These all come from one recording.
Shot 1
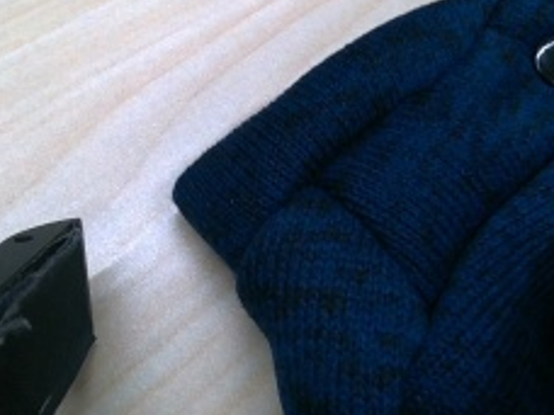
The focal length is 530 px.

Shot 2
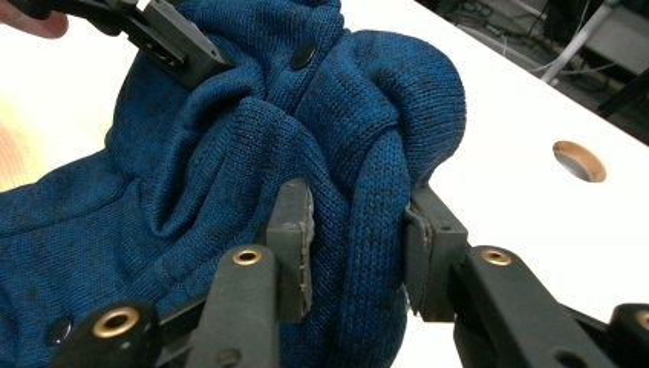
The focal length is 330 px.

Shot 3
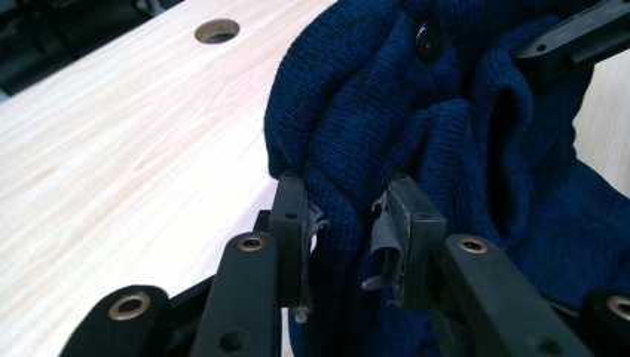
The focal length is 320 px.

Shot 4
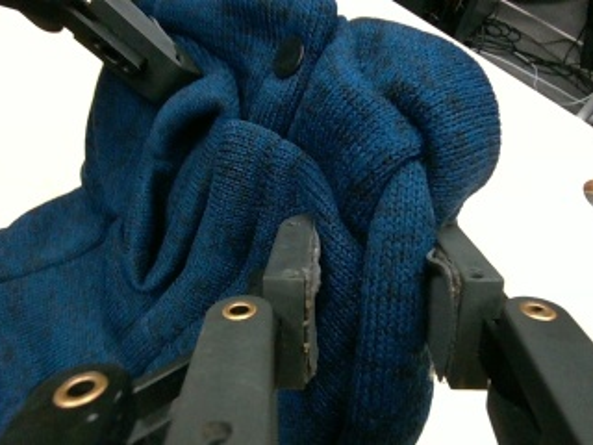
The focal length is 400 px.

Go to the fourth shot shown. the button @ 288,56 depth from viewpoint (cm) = 12.2
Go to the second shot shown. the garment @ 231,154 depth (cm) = 10.9
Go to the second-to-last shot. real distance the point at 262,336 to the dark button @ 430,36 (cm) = 10.7
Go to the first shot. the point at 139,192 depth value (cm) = 11.4
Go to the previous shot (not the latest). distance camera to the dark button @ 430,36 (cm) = 11.0
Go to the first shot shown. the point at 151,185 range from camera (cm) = 11.5
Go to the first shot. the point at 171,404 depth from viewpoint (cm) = 9.8
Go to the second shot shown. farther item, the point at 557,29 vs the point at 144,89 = point at 557,29
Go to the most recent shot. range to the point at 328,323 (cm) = 8.9
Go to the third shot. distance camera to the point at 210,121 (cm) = 27.7
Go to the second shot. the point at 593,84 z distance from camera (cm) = 168.1
